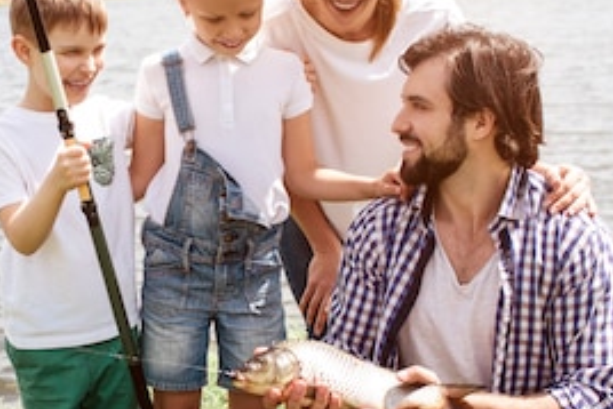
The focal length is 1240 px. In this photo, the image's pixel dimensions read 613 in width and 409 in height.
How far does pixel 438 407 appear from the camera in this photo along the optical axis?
10.5ft

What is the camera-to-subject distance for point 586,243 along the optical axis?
3434mm

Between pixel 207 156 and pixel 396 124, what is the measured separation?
0.61 m

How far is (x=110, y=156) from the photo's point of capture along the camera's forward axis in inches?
153

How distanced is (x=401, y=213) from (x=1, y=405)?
4.33 m

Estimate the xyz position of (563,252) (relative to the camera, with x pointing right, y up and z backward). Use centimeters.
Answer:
(69, -13, -341)

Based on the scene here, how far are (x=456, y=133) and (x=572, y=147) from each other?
1547cm

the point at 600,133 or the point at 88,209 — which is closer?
the point at 88,209

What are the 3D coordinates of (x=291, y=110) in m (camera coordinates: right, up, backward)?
(-0.05, 0.29, -3.93)

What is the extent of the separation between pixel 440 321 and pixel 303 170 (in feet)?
2.39

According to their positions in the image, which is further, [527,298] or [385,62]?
[385,62]

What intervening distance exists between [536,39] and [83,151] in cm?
3470

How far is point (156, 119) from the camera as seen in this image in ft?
12.7

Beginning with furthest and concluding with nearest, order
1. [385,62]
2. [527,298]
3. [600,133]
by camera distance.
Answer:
[600,133], [385,62], [527,298]

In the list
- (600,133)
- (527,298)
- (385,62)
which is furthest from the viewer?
(600,133)

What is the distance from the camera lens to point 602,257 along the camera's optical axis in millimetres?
3423

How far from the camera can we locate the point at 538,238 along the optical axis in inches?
135

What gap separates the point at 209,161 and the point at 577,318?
3.89 ft

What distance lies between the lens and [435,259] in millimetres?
3559

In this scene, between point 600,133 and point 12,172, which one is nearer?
point 12,172

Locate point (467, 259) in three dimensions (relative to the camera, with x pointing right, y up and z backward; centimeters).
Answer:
(45, -16, -354)

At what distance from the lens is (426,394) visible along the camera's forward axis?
3.21 m

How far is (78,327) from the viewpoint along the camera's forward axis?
3878 millimetres
